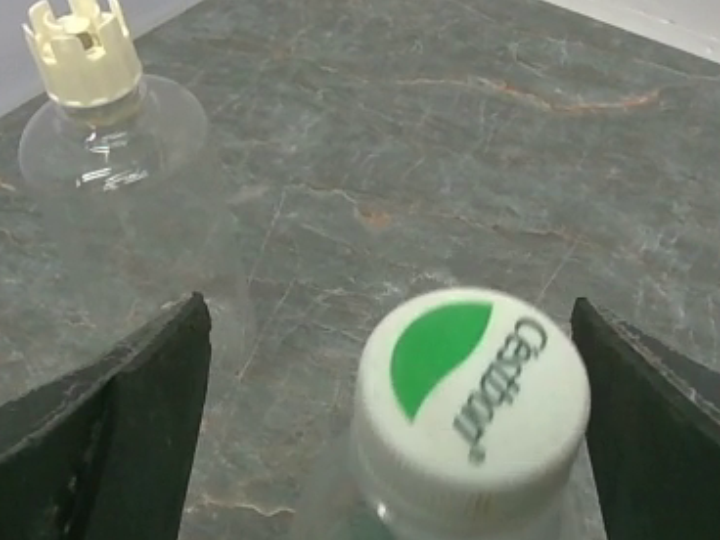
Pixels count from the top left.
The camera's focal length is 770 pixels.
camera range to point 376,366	119 mm
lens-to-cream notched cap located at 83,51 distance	244 mm
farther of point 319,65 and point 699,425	Point 319,65
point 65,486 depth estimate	89 mm
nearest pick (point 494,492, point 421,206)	Point 494,492
